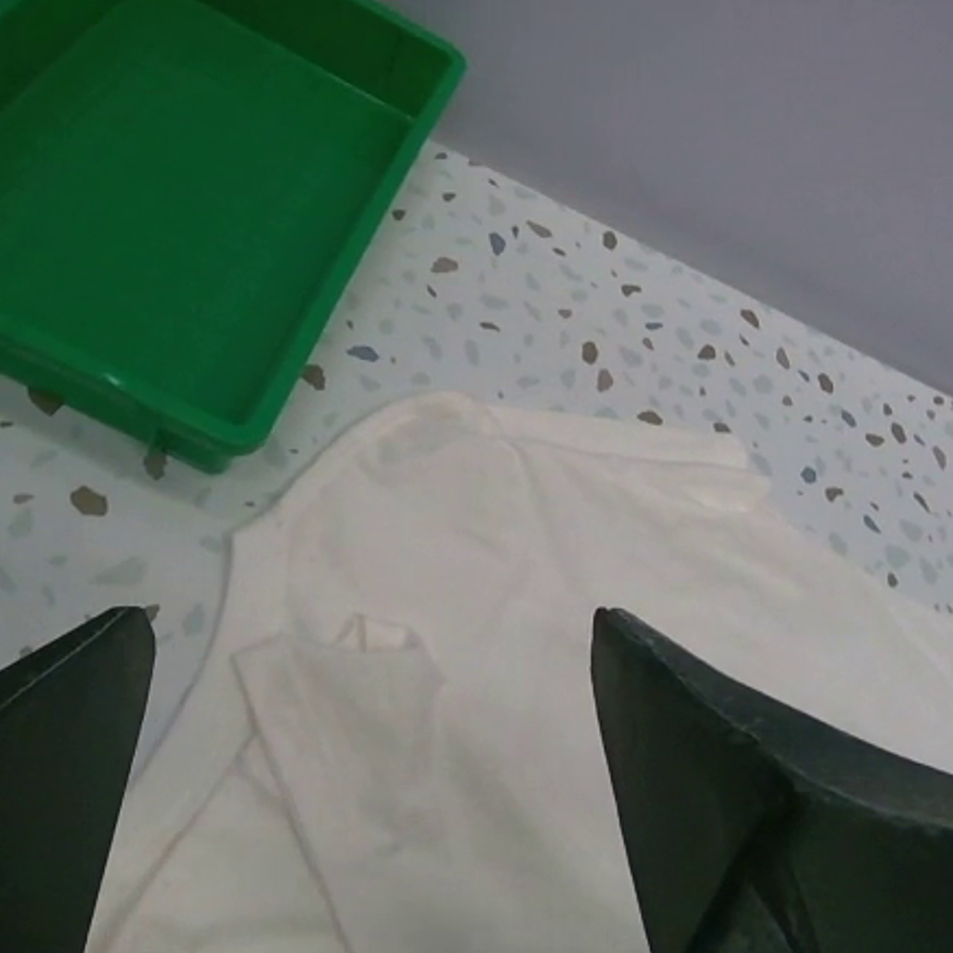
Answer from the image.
(1) Which side of the green tray at column 123, row 192 are the jaws on in the picture, left or right?
A) right B) left
Solution: A)
(2) Keeping the green tray at column 123, row 192 where it is, which way must the white cloth at column 417, row 847 be moved to reach it, right or left?
A) right B) left
Solution: B)
(3) Is the white cloth at column 417, row 847 down or up from the green tray at column 123, row 192 as it appears in the image?
A) up B) down
Solution: B)
(4) Will moving the gripper forward by 80cm overshoot the green tray at column 123, row 192 at the fingertips?
A) No B) Yes
Solution: B)
